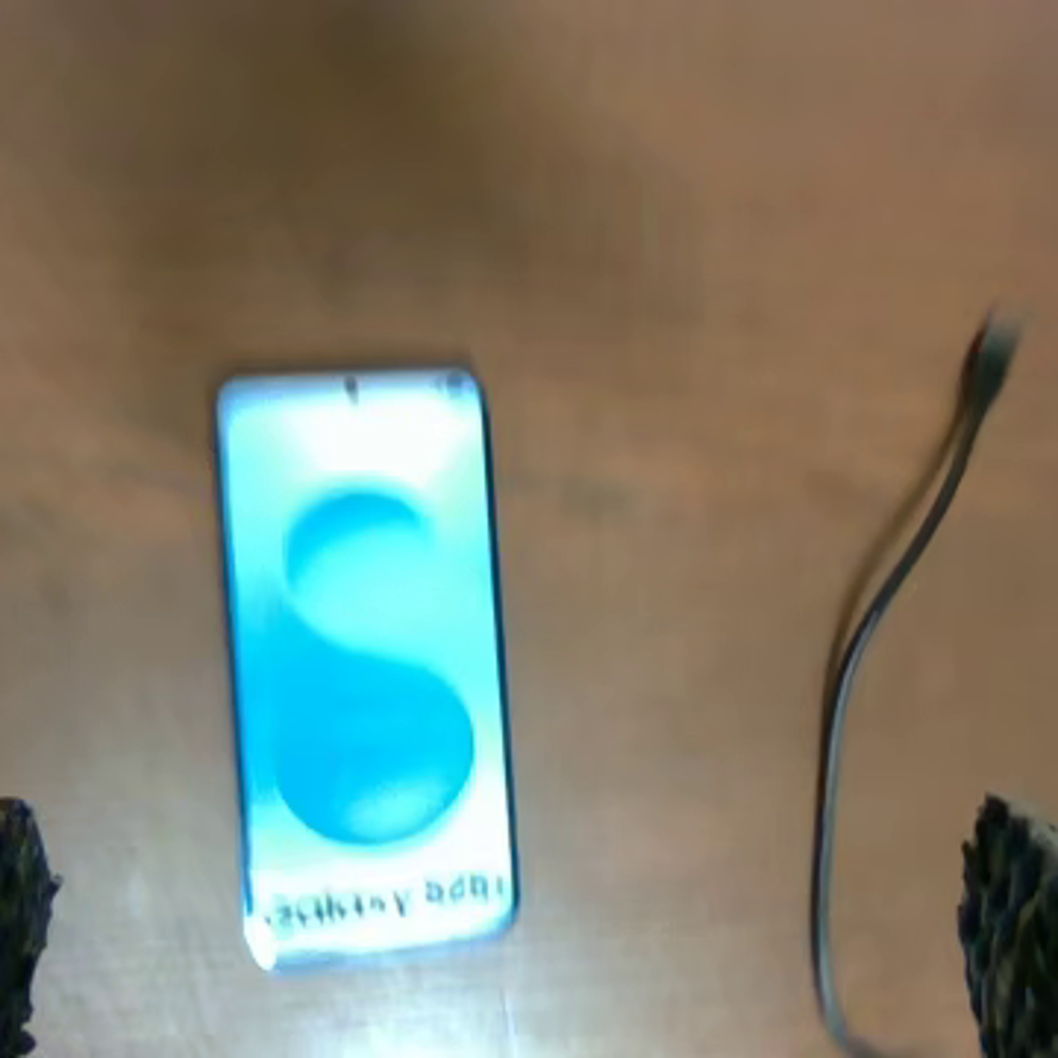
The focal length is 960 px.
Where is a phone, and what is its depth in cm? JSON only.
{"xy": [357, 445], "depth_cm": 26.3}
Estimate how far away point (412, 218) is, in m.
0.28
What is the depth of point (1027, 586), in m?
0.32
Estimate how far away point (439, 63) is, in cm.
27.9
